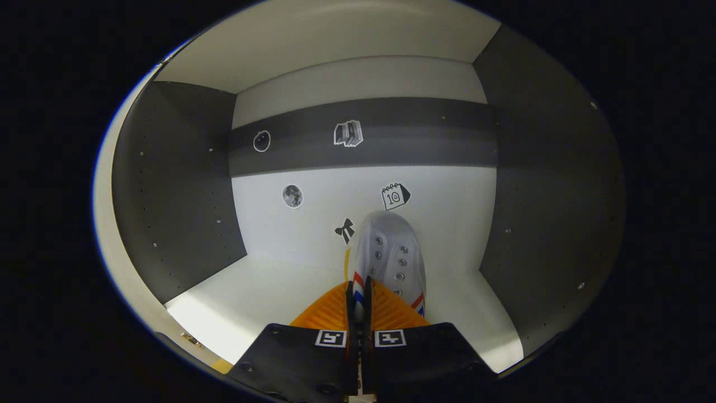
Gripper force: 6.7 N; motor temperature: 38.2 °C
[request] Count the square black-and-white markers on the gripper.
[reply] There are two square markers on the gripper.
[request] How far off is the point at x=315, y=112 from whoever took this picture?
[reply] 0.247 meters
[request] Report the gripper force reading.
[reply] 6.7 N
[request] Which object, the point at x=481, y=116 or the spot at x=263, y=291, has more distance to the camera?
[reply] the spot at x=263, y=291
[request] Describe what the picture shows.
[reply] A fisheye view shows a gripper with orange fingers at a whitish shoe, inside a white and dark grey compartment with several small picture stickers.
